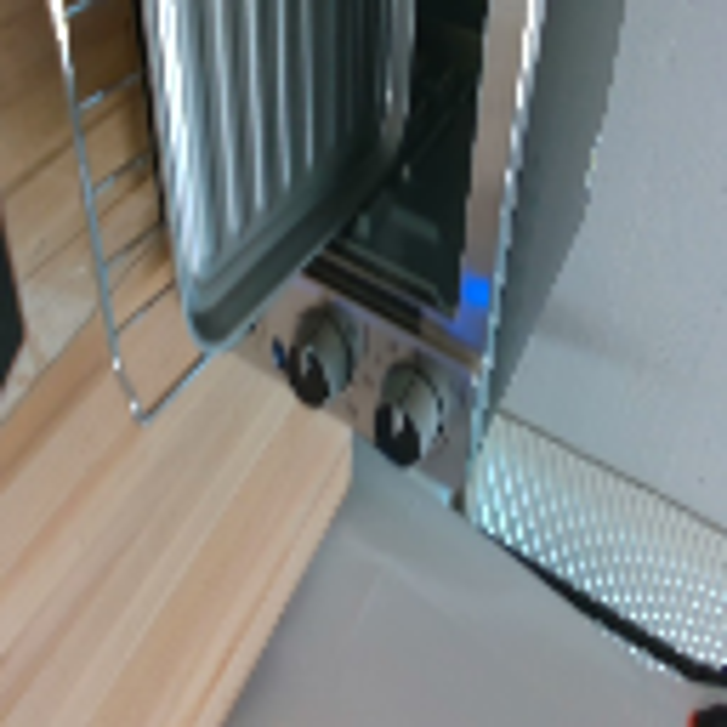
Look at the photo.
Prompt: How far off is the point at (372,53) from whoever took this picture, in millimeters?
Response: 428 millimeters.

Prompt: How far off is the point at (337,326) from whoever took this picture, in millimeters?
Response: 400 millimeters.

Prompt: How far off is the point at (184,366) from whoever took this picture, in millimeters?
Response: 503 millimeters.

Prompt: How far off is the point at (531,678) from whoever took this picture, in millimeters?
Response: 782 millimeters.

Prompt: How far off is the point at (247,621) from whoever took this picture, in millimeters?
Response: 702 millimeters.

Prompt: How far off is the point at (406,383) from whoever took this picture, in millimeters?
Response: 379 millimeters.

